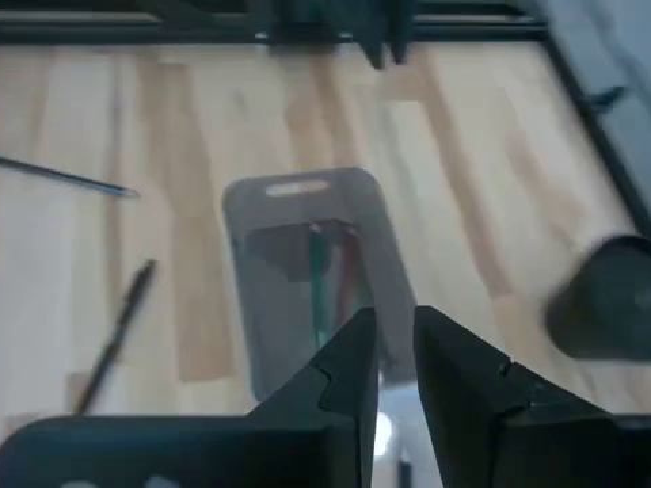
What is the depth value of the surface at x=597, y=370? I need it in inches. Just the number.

17.2

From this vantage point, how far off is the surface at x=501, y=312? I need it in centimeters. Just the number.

45.3

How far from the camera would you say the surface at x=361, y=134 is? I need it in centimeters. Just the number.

52.9

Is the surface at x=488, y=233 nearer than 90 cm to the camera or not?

Yes.

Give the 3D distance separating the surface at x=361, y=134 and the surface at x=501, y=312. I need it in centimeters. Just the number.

25.9

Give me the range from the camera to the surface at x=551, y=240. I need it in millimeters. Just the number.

500

